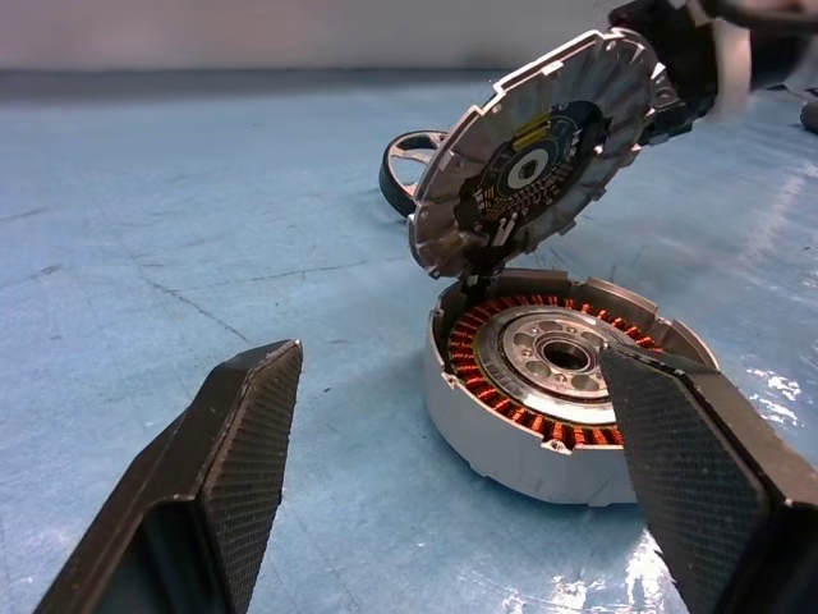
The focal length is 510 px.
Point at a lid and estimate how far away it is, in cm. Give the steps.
Pixel: (520, 165)
Edges: (425, 270), (641, 37)
Apparent span = sqrt((641 - 425)^2 + (270 - 37)^2) = 318 px
True span ≈ 9.1 cm
Distance from the camera = focal length * true span / apparent span = 510 * 9.1 / 318 = 14.6 cm
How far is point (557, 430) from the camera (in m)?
0.15
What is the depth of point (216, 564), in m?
0.07
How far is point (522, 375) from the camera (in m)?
0.17
